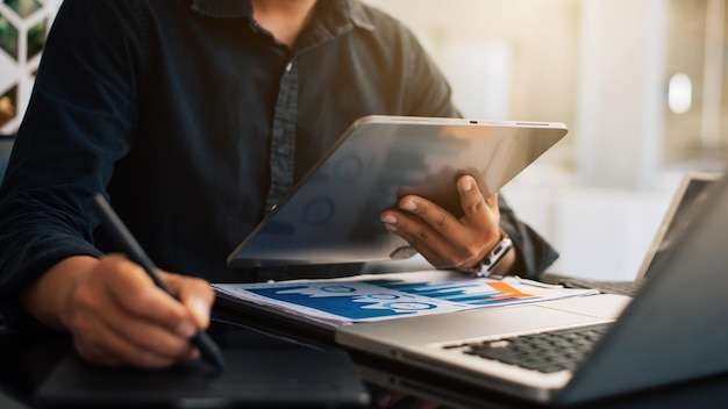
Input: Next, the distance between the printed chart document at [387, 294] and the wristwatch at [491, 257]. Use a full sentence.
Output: The straight-line distance between the printed chart document at [387, 294] and the wristwatch at [491, 257] is 19.6 centimeters.
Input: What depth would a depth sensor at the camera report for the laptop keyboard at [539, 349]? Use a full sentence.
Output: Along the camera's viewing axis, the laptop keyboard at [539, 349] is 85.3 centimeters out.
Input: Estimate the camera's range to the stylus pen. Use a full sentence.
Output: The stylus pen sits 78.6 centimeters from the camera.
